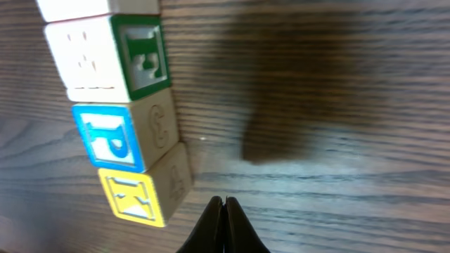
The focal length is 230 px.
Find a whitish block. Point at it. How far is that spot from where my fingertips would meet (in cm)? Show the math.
Where the fingertips would meet: at (222, 209), depth ≈ 9.5 cm
Whitish block: at (129, 131), depth ≈ 8.9 cm
Ahead = object depth - fingertip depth = 8.9 - 9.5 = -0.6 cm
Right of the fingertips ≈ -3.6 cm
Down from the fingertips ≈ -3.3 cm
Total distance = √(ahead² + right² + down²) = √((-0.6)² + (-3.6)² + (-3.3)²) = 4.9 cm
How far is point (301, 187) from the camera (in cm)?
10.8
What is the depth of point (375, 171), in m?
0.093
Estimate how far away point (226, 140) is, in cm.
11.1
